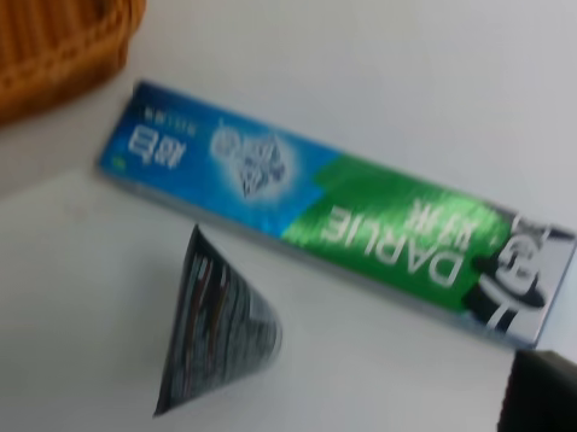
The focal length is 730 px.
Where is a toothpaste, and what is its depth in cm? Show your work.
Pixel: (473, 258)
Edge pixels: (123, 117), (555, 293)
Span in the image = √((555 - 123)² + (293 - 117)²) = 466 px
Physical span ≈ 23.1 cm
Distance = focal length · physical span / span in the image = 730 · 23.1 / 466 = 36.2 cm
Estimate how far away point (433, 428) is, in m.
0.37
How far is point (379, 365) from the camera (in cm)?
38.1
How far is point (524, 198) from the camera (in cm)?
38.3
